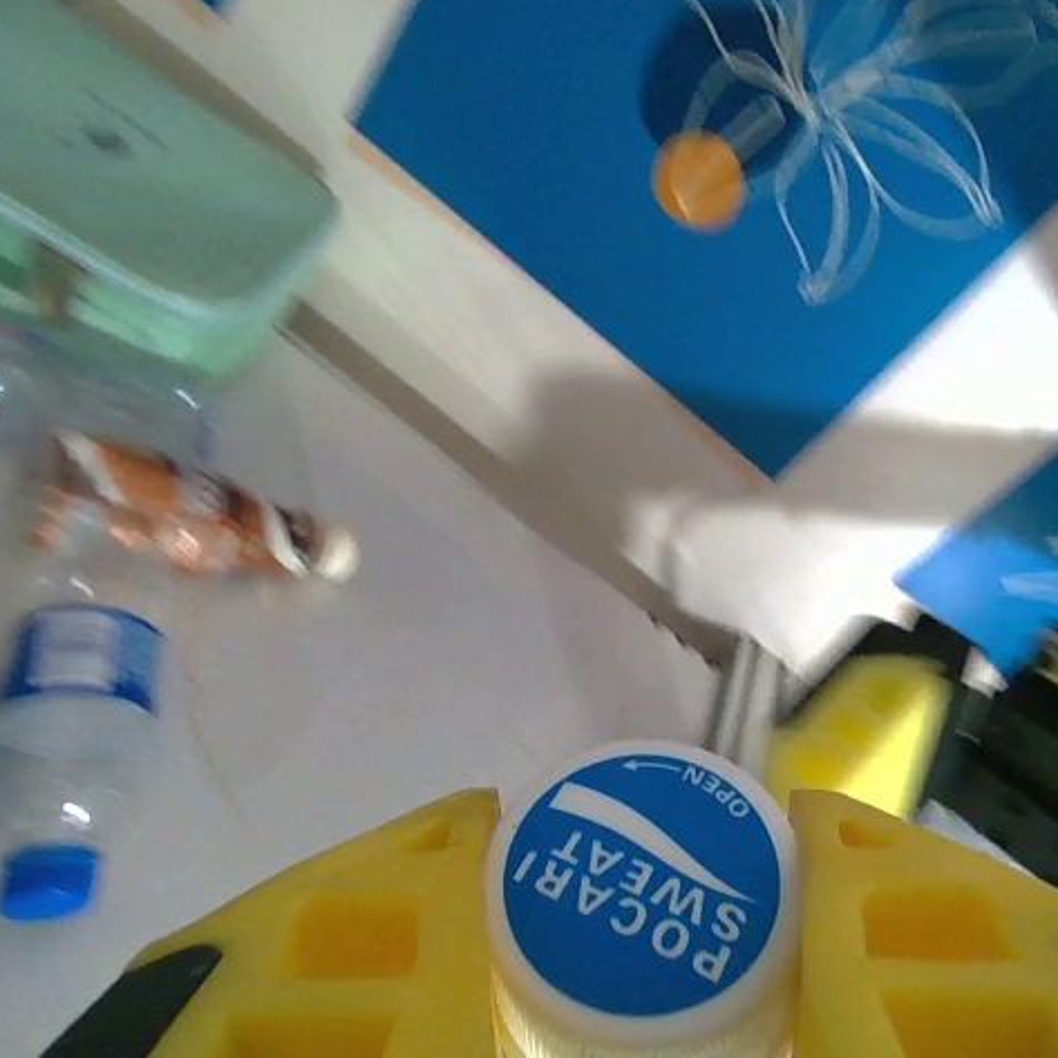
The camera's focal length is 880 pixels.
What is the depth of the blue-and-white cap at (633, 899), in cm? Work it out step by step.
True size ≈ 2.5 cm
Opposite edges: (488, 899), (799, 899)
Size in pixels = 799 − 488 = 311 px
Distance from the camera = focal length × true size / size in pixels = 880 × 2.5 / 311 = 7.1 cm
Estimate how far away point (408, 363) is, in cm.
72.1
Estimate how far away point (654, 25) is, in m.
0.562
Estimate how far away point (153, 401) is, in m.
0.465
